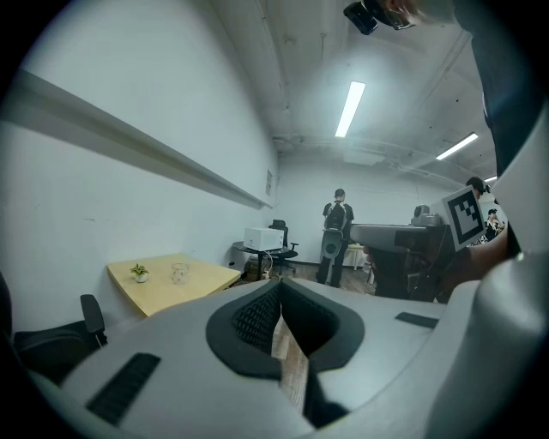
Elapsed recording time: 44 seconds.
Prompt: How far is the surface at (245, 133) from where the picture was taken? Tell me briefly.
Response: Maybe 1.538 meters.

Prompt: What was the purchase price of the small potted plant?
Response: The price of the plant cannot be determined from the photo.

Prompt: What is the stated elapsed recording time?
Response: 44 seconds.

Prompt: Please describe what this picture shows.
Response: The picture shows a wide-angle view of a white-walled room with a gripper in the foreground, a light wooden table holding a small plant, office chairs, and a person standing in the background.

